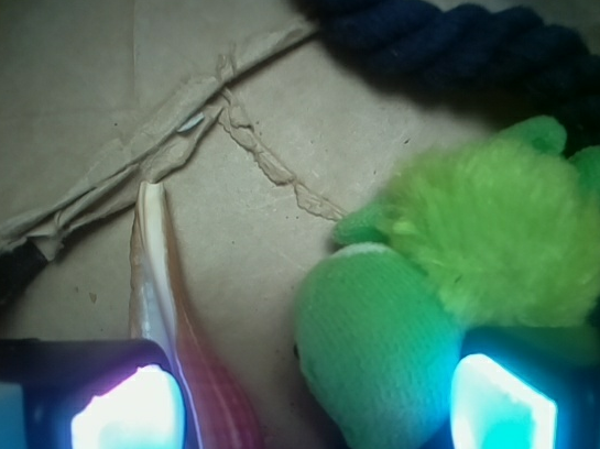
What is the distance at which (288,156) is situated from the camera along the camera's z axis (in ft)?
0.30

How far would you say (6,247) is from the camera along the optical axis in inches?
3.04

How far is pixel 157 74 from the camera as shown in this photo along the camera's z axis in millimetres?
85

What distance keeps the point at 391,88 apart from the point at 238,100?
0.134ft

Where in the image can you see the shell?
(219,407)

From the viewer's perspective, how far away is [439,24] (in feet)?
0.29

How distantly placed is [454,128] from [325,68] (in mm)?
38

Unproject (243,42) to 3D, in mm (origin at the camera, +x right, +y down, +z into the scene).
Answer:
(-14, -45, 90)

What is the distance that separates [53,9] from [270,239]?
8.0 cm

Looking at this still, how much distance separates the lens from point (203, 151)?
8.9 cm

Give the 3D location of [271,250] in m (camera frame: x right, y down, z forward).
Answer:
(-0.007, 0.006, 0.089)

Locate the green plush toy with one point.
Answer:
(455,297)

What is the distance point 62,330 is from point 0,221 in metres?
0.03

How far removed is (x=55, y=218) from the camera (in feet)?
0.26

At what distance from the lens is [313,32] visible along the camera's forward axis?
0.10 m

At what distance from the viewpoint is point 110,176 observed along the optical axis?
82 mm
